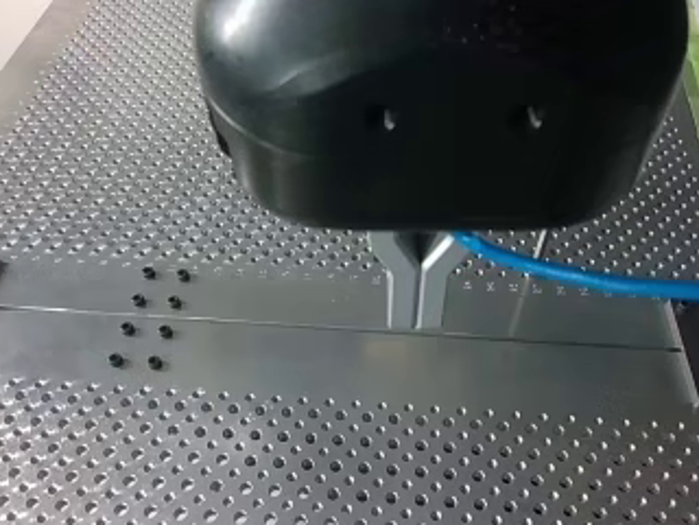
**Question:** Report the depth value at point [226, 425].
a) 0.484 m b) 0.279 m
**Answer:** a

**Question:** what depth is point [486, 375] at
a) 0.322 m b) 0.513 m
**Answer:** b

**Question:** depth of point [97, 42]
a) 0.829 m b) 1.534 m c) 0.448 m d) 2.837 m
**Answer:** a

